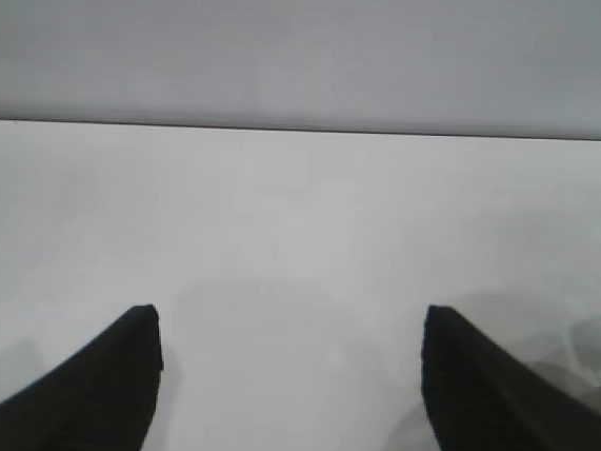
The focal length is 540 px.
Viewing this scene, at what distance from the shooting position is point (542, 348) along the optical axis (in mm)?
418

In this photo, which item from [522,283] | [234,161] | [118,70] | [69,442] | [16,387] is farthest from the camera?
[522,283]

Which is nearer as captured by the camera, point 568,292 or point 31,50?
point 31,50

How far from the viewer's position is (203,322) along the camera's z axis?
0.290m

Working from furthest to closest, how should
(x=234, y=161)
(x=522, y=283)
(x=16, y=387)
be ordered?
(x=522, y=283) > (x=234, y=161) > (x=16, y=387)

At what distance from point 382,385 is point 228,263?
11.9cm

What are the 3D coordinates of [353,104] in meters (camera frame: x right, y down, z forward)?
(0.038, -0.086, 0.389)

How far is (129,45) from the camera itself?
270 mm

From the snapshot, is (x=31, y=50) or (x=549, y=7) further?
(x=549, y=7)

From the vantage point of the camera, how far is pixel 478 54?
367mm

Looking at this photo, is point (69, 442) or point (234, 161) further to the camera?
point (234, 161)

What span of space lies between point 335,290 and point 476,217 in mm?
166

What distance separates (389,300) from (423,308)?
29 millimetres

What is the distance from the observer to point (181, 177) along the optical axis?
0.320 meters

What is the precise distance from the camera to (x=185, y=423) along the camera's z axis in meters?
0.265

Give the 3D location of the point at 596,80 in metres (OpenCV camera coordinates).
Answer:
(0.241, -0.118, 0.450)

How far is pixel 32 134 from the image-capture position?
285 mm

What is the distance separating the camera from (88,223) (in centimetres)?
28.0

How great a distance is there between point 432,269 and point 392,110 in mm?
123

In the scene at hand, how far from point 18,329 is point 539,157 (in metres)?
0.469

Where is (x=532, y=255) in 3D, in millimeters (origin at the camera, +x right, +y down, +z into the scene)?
(193, 25, 459)

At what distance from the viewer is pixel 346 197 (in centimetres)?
38.3
